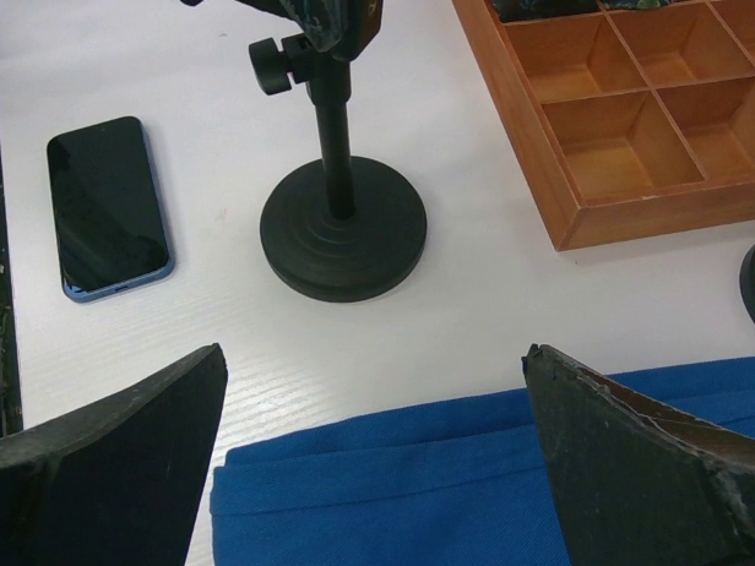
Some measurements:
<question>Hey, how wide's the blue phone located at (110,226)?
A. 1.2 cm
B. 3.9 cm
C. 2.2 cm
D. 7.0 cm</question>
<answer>D. 7.0 cm</answer>
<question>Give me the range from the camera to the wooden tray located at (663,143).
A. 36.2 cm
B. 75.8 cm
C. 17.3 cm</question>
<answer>A. 36.2 cm</answer>
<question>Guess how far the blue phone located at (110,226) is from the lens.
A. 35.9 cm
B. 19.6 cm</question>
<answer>A. 35.9 cm</answer>
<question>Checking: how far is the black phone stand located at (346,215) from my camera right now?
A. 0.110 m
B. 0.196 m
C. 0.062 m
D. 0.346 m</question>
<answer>D. 0.346 m</answer>
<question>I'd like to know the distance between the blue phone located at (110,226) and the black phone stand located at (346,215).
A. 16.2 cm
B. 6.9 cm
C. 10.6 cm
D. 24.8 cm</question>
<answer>A. 16.2 cm</answer>
